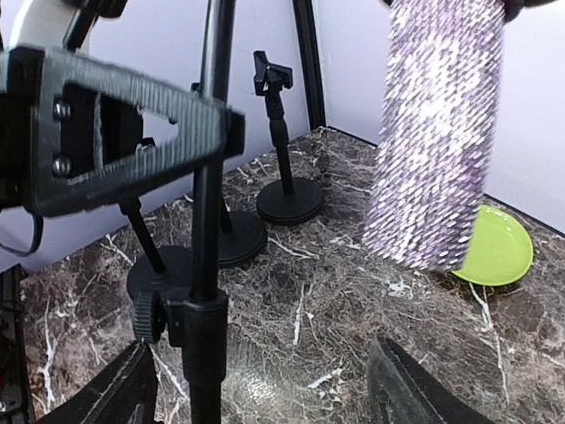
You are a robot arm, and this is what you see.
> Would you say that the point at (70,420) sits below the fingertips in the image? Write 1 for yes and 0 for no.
1
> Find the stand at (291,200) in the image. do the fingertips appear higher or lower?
lower
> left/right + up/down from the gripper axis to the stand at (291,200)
right 1.8 in, down 6.5 in
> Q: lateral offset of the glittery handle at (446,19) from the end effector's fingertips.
right 2.1 in
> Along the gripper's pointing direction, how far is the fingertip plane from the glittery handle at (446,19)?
1.2 in
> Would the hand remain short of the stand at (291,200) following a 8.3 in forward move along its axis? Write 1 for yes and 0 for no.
1
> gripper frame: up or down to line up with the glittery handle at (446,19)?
up
